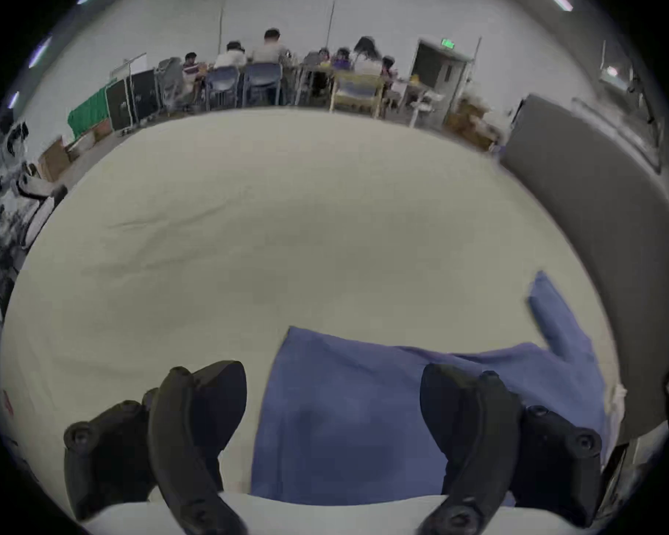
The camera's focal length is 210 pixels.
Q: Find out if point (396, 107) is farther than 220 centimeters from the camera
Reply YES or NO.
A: YES.
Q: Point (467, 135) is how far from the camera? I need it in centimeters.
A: Around 363.4 centimeters.
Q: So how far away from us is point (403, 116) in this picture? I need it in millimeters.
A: Maybe 2853 millimeters.
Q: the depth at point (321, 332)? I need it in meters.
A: That's 0.192 meters.
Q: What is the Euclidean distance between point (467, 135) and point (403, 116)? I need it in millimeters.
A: They're about 2169 millimeters apart.
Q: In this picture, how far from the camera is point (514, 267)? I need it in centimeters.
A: 29.6 centimeters or so.
